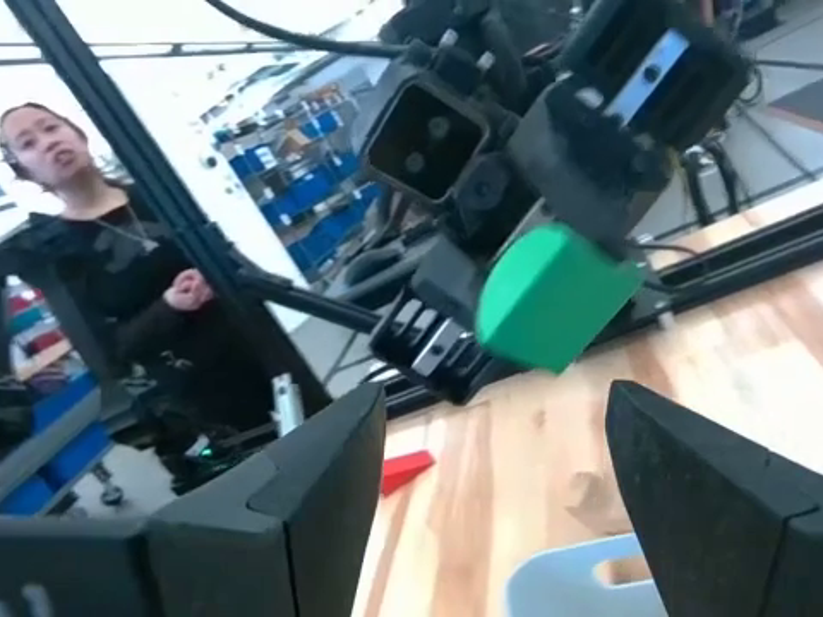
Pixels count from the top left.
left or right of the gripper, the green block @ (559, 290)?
Horizontally, the green block @ (559, 290) is offset from the gripper to the right.
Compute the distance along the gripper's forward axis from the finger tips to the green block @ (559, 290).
In the pointing direction, the distance still to close between the jaws and the green block @ (559, 290) is 51 millimeters.
